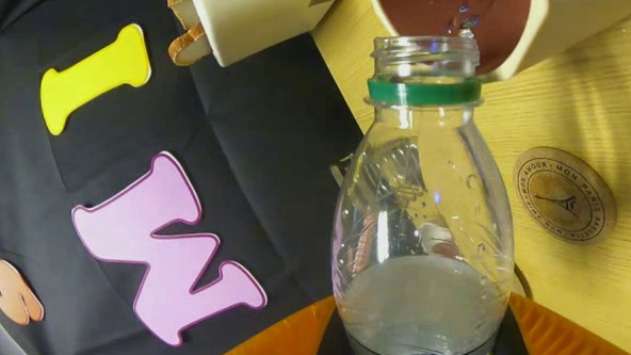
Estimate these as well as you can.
| Distance (the coaster at (565, 195), pixel (560, 152)) (centimetres) | 4.4 |
| depth of the bottle at (424, 239) (centimetres) | 8.2 |
| pixel (194, 170) depth (centimetres) | 60.3 |
| the coaster at (565, 195) camera range (centimetres) | 20.4 |
| pixel (468, 331) to the bottle at (424, 239) dist (centimetres) | 3.9 |
